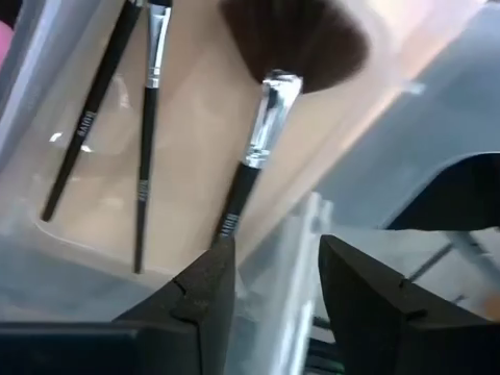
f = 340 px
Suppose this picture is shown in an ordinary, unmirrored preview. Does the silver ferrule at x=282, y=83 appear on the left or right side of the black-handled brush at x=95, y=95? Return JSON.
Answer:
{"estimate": "right"}
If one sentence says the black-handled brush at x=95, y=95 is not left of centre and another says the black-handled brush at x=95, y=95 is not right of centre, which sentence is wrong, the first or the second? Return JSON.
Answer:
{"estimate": "the first"}
